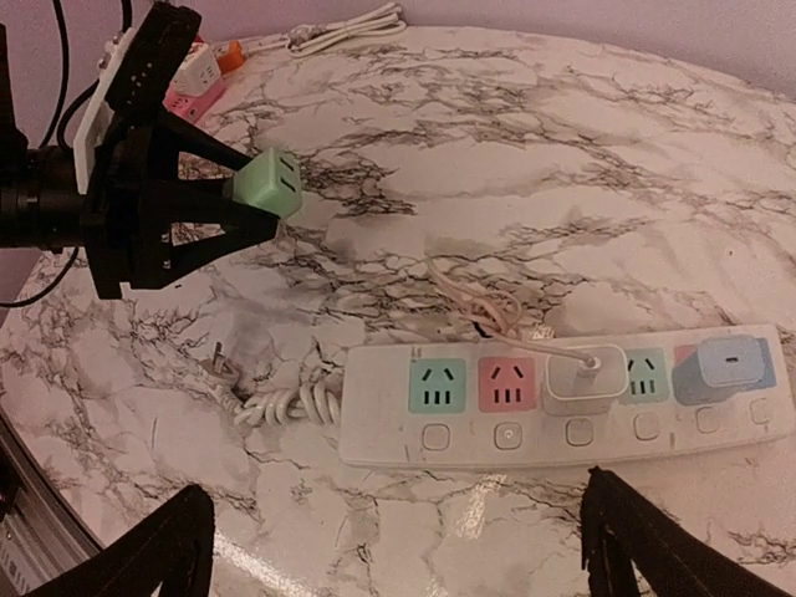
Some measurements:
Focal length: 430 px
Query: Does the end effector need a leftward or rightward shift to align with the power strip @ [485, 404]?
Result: right
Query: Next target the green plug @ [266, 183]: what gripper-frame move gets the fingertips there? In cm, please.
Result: left by 6.4 cm, up by 4.6 cm, forward by 15.8 cm
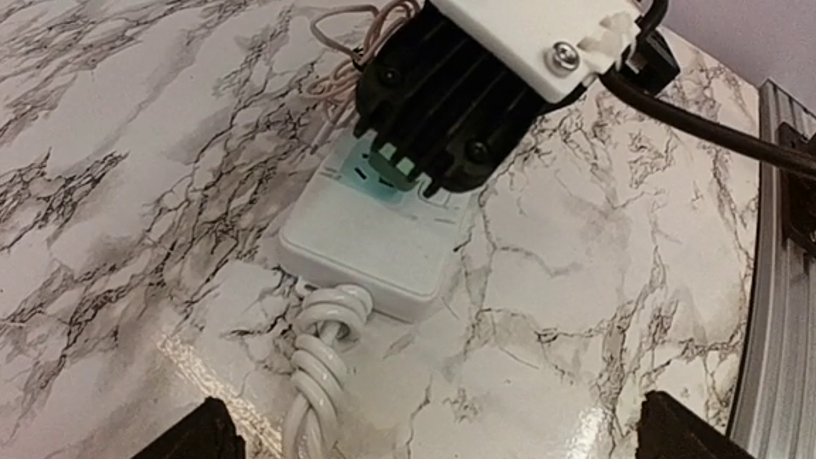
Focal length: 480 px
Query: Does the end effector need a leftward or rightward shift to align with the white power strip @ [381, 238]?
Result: left
